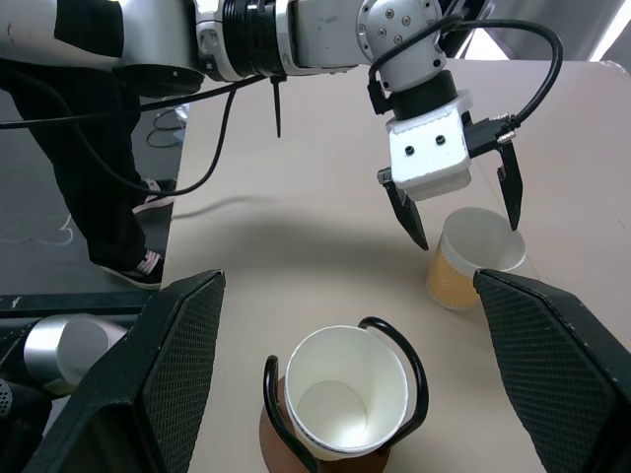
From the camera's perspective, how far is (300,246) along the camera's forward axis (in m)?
0.421

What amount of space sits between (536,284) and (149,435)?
3.18 inches

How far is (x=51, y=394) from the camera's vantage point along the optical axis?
1.431 feet

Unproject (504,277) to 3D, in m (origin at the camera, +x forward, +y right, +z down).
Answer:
(0.091, 0.046, 0.010)

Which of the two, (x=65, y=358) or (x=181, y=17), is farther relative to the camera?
(x=65, y=358)

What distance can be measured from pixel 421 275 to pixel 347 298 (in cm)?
8.5

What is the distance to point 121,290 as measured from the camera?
3.951 ft

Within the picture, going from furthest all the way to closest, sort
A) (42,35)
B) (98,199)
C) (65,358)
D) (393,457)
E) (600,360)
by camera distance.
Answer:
(98,199), (65,358), (393,457), (42,35), (600,360)

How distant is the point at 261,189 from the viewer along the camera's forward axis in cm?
47.0

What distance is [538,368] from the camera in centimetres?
7.6

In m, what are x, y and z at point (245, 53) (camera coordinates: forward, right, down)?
(0.282, -0.047, -0.133)

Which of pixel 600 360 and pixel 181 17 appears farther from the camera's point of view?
pixel 181 17

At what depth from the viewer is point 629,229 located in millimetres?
474

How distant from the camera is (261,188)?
471 mm

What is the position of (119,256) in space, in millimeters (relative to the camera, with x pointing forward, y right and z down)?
(1128, -552, 59)

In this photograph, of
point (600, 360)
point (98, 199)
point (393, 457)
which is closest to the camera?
point (600, 360)

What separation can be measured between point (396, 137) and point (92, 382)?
0.240 metres

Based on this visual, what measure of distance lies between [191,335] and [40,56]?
262 mm

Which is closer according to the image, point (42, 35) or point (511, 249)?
point (42, 35)

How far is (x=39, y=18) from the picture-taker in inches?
9.02

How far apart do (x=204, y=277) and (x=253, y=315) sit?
11.20 inches

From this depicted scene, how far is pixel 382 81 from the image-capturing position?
28.2 centimetres

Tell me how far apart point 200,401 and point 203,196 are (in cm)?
39.7
